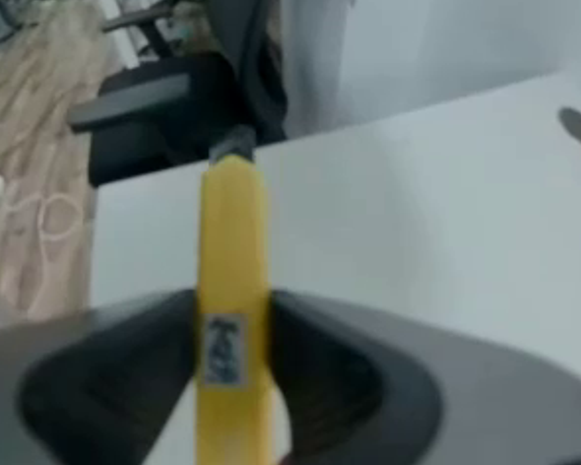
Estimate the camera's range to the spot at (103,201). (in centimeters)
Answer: approx. 22.0 centimeters
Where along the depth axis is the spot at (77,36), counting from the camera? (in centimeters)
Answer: approx. 188.6 centimeters
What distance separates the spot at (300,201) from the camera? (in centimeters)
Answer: approx. 22.9 centimeters
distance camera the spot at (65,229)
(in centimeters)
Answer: approx. 106.1 centimeters
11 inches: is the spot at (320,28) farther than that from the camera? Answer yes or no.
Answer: yes
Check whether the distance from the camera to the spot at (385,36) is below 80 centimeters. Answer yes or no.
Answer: yes
